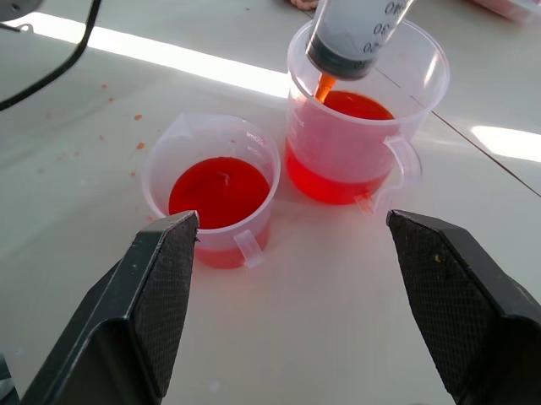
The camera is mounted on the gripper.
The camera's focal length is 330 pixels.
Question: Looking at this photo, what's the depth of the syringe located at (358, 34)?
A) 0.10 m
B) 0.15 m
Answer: B

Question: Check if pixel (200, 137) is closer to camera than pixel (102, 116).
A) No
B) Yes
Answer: B

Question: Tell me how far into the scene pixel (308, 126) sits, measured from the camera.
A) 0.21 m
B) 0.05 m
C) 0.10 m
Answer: A

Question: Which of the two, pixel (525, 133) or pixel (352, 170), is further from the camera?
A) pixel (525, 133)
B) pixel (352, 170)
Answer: A

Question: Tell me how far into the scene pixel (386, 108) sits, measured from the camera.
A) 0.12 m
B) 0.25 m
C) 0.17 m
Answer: B

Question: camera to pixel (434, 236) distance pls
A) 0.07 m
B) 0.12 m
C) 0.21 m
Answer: A

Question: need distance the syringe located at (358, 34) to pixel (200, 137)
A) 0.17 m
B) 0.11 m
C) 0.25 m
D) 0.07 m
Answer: B

